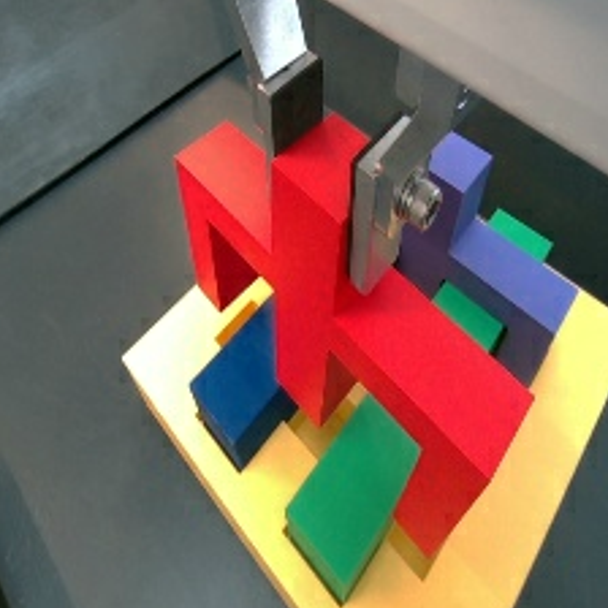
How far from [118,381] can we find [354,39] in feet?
1.04

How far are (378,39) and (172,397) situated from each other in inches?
11.97

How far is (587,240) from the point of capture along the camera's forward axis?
333mm

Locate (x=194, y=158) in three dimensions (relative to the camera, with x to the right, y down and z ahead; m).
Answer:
(-0.048, -0.047, 0.186)

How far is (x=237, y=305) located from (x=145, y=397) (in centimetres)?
7.8

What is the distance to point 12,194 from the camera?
40.3 centimetres

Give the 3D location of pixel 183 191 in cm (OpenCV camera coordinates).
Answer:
(-5.6, -3.9, 19.7)

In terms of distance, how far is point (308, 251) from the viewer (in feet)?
0.46

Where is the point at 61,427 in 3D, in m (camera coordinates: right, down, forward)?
(-0.175, 0.067, 0.303)

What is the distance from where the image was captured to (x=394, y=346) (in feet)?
0.47

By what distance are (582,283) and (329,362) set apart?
0.29m

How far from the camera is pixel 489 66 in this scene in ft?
0.23

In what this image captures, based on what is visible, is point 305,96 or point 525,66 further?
point 305,96

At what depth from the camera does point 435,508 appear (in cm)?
15.4

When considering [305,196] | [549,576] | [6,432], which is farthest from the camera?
[6,432]

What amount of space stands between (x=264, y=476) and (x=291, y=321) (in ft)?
0.29

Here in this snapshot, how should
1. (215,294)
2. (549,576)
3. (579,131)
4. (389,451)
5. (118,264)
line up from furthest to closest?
1. (118,264)
2. (549,576)
3. (215,294)
4. (389,451)
5. (579,131)

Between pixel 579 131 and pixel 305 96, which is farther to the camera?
pixel 305 96

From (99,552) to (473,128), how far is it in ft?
1.24

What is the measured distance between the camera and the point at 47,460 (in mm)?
292

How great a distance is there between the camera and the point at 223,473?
0.749ft

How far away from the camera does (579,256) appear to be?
0.34m
